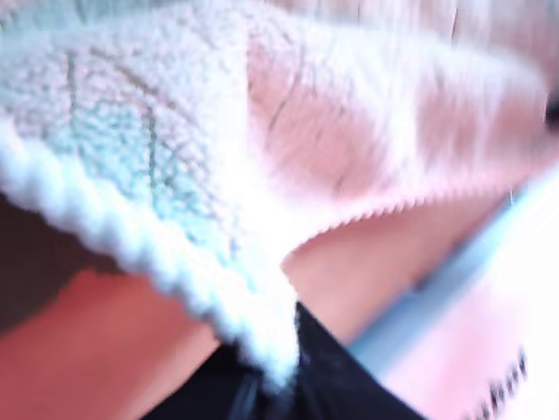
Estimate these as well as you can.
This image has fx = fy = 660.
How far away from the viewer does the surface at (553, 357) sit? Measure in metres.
Approximately 0.425m.
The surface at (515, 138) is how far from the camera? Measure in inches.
Approximately 11.3in.
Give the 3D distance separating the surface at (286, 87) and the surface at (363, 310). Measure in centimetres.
Estimated: 11.1cm.
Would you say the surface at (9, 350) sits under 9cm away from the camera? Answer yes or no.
no
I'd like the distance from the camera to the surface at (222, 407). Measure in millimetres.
Looks like 91mm.
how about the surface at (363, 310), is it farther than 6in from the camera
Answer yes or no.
yes
